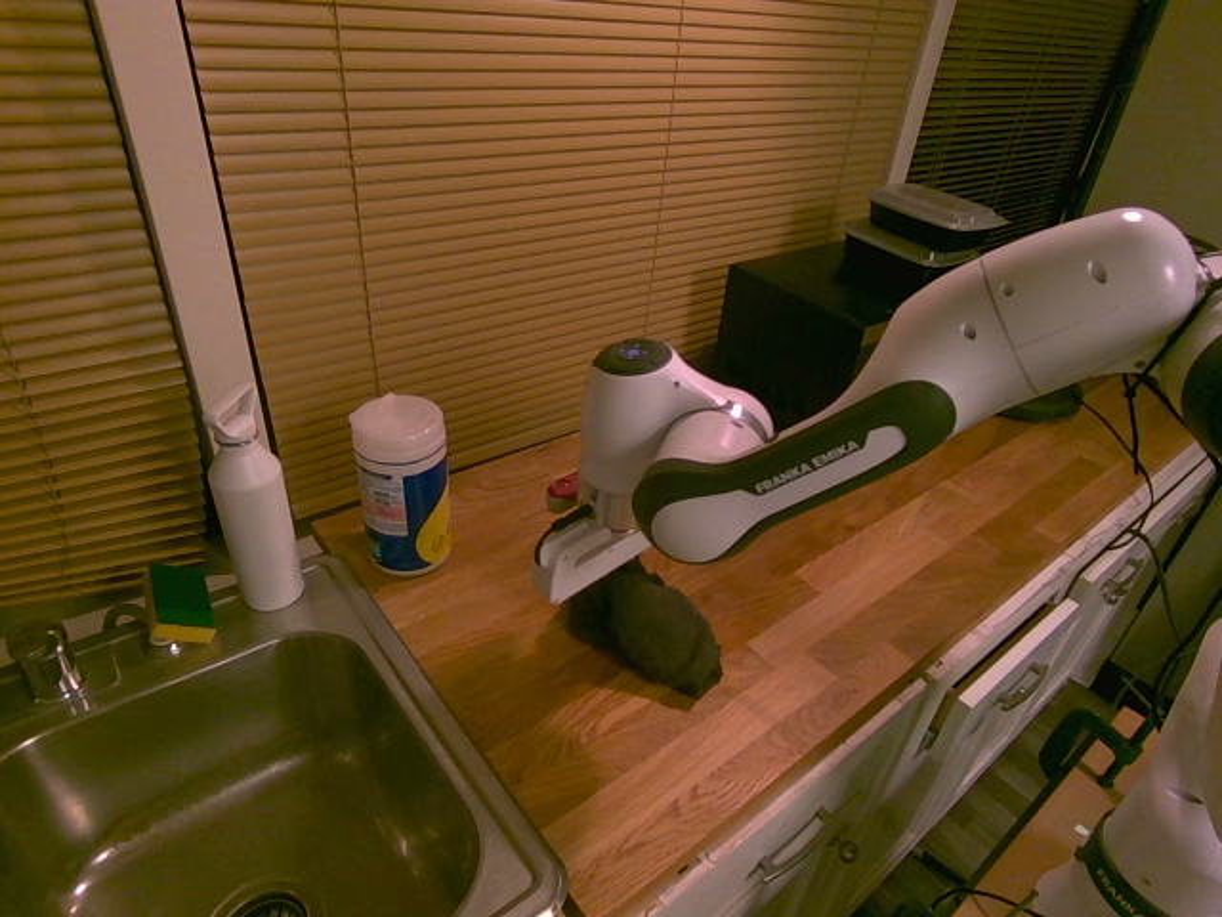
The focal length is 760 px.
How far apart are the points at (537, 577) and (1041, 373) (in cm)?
47.8
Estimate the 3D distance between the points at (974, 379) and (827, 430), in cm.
10.4
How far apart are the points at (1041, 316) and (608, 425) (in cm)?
34.1
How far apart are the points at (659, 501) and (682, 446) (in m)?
0.057
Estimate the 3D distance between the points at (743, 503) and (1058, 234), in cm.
28.0
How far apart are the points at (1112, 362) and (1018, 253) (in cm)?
9.7
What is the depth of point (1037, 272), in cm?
50.3
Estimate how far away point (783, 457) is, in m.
0.561
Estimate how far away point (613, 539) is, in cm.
78.1
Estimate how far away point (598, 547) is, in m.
0.769
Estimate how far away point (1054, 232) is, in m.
0.513
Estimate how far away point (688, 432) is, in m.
0.648
